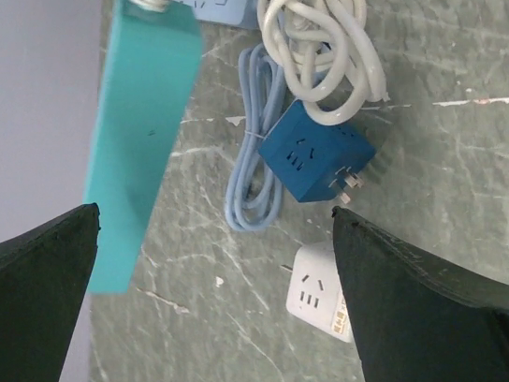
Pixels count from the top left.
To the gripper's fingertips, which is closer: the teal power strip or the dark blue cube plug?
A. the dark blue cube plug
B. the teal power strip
B. the teal power strip
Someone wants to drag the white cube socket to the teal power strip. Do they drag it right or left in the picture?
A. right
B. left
B. left
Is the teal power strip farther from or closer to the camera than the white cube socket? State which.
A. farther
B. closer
B. closer
